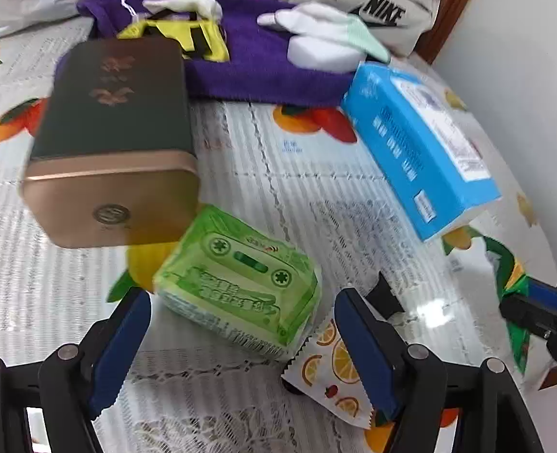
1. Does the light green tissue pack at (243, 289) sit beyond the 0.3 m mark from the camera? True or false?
false
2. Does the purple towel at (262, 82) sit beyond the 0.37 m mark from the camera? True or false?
false
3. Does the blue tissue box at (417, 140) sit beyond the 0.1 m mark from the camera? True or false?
true
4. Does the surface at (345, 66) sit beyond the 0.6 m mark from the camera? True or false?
false
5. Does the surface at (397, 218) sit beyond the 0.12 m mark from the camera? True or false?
true
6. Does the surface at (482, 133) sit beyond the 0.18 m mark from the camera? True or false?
true
